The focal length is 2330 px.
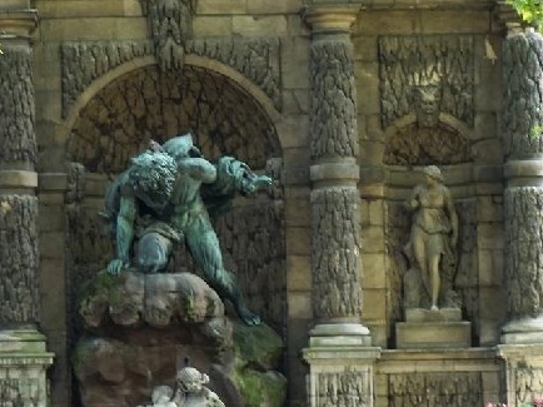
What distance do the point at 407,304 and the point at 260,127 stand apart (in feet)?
9.64

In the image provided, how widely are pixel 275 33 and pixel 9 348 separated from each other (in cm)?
527

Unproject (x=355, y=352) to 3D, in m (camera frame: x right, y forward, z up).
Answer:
(1.04, 28.65, -1.83)

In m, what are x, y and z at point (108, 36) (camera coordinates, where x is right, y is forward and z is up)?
(-2.07, 29.60, 2.11)

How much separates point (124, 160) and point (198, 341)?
9.97ft

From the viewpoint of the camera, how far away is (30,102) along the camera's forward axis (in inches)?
1138

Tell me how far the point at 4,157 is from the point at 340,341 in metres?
4.73

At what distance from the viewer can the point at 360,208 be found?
29460 millimetres

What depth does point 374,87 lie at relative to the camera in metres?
29.8

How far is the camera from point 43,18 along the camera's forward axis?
2960cm

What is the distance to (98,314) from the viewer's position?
2811 cm

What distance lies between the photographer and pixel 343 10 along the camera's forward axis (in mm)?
29160

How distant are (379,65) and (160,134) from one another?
2947mm

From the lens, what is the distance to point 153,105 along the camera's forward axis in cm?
2992

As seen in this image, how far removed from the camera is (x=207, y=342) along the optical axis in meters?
28.1

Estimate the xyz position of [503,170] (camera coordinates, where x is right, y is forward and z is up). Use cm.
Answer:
(291, 2927, 41)

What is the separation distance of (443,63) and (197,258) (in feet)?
13.6

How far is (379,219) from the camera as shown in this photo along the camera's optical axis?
29.7 m
